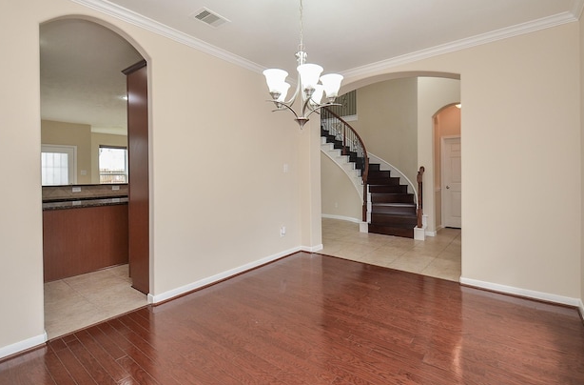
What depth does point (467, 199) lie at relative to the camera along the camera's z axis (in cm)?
328

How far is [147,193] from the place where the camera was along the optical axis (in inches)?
117

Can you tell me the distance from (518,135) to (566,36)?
956mm

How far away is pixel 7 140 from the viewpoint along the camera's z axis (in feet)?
6.70

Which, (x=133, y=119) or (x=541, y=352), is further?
(x=133, y=119)

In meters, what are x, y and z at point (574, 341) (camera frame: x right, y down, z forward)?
(2.10, 1.11, 2.15)

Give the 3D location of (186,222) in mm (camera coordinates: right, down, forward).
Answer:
(-1129, 321, 3138)

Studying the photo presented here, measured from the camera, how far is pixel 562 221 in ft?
9.06

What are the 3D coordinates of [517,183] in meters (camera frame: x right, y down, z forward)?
(2.31, -0.09, 2.96)

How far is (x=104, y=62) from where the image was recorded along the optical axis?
3.72 m

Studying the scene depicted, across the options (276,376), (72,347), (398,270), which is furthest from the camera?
(398,270)

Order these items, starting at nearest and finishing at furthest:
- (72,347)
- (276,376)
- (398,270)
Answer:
1. (276,376)
2. (72,347)
3. (398,270)

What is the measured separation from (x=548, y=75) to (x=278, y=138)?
3070 mm

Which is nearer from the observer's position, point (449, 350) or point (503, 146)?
point (449, 350)

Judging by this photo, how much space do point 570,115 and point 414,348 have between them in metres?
2.59

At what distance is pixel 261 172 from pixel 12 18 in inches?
104

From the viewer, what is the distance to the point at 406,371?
184 centimetres

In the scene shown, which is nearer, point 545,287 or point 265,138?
point 545,287

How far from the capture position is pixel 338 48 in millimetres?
3340

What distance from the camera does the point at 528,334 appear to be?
2.24 m

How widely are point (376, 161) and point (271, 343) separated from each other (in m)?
6.60

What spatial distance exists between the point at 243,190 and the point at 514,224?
9.98 feet

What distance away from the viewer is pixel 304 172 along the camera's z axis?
15.2ft
